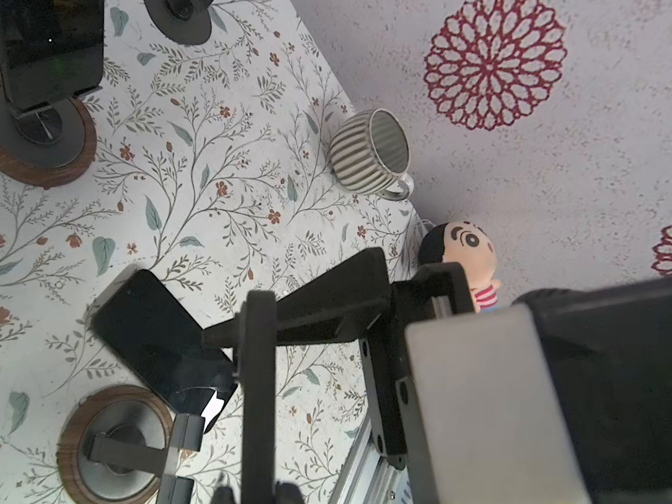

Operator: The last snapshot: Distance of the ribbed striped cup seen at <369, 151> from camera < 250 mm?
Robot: No.
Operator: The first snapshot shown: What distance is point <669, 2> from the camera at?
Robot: It's about 527 mm away.
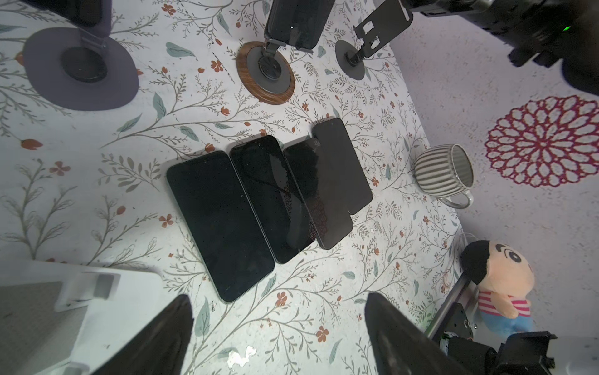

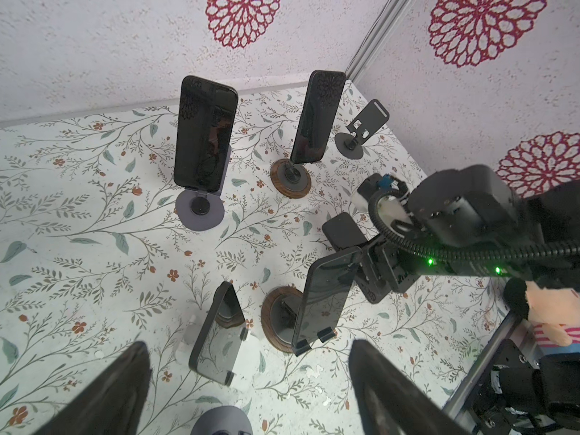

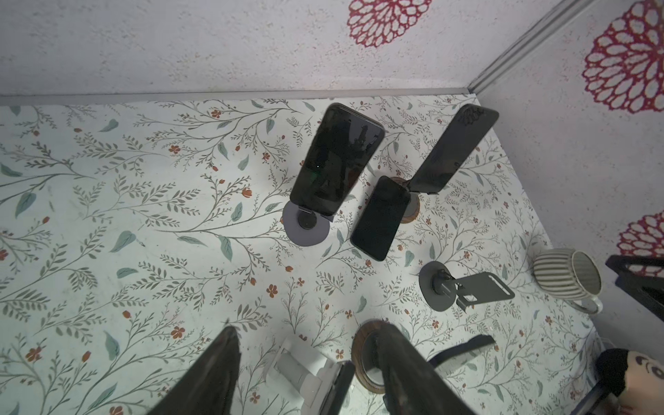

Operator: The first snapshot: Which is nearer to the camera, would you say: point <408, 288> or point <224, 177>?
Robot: Looks like point <408, 288>.
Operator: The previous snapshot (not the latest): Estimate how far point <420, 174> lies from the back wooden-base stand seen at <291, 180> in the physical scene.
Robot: Close to 423 mm.
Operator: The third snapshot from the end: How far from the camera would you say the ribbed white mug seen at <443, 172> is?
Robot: 401 mm from the camera.
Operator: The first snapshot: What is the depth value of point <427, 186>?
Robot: I'd say 766 mm.
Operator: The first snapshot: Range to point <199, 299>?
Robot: 381 mm or so.
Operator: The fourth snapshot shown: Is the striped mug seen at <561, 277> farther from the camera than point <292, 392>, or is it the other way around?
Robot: the striped mug seen at <561, 277>
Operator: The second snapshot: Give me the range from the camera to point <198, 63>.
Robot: Point <198, 63> sits about 264 mm away.
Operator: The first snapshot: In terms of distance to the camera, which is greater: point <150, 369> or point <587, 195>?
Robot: Point <587, 195>, by depth.
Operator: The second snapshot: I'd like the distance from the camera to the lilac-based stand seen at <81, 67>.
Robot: Depth: 197 mm.
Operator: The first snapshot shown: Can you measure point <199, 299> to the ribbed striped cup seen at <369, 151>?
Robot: About 279 mm, straight-line.
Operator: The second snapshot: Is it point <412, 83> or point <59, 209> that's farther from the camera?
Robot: Point <412, 83> lies farther out.
